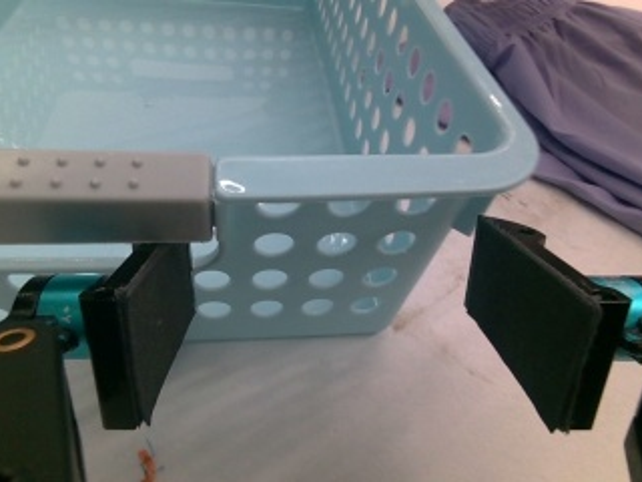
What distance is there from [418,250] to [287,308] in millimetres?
41

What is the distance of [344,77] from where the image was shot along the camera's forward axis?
23.9 centimetres

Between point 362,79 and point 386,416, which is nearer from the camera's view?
point 386,416

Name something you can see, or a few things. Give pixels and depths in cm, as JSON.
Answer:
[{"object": "cloth", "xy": [610, 99], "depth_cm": 26.8}]

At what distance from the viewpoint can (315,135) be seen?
0.232 meters

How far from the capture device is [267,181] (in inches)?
3.12

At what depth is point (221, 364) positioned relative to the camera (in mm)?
140

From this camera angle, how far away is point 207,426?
12.7 cm

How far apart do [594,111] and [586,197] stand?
0.216 ft

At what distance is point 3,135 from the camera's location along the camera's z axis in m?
0.196

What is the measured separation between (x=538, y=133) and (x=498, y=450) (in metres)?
0.173

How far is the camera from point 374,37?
0.664 feet

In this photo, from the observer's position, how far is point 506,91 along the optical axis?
25.9 centimetres

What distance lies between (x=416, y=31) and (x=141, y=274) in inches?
5.55

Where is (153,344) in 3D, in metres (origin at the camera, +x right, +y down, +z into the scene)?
(-0.030, 0.019, 0.076)

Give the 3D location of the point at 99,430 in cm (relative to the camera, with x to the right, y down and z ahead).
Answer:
(-6.4, 5.5, 12.1)

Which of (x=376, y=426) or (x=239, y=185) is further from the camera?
(x=376, y=426)

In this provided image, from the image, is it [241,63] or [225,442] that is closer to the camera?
[225,442]
